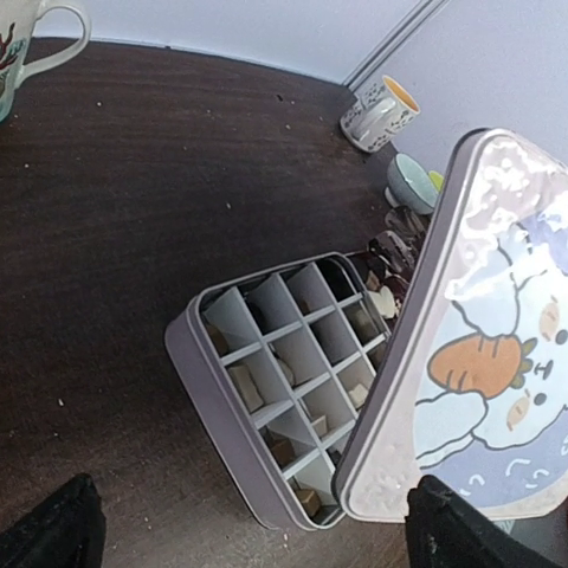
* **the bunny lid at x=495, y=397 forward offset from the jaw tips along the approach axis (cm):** 6
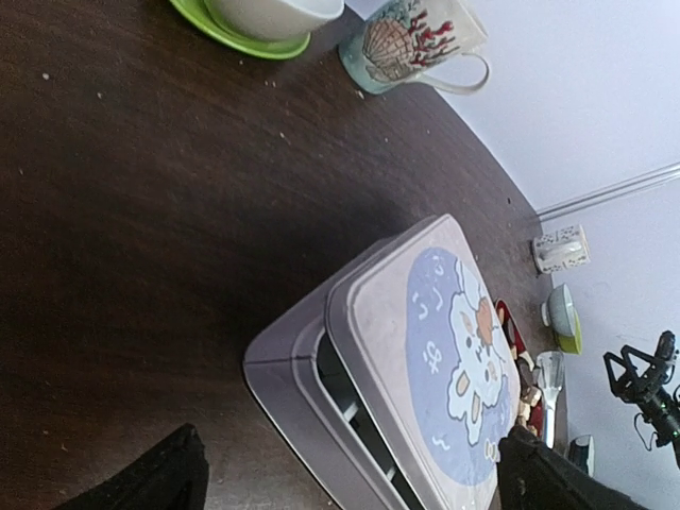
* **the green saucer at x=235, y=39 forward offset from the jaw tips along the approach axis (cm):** 20
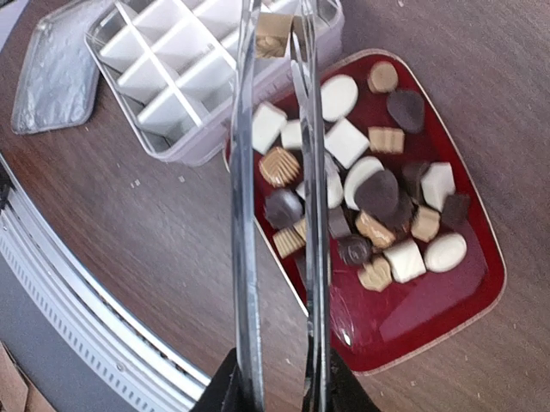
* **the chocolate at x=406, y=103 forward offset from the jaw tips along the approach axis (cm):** 15
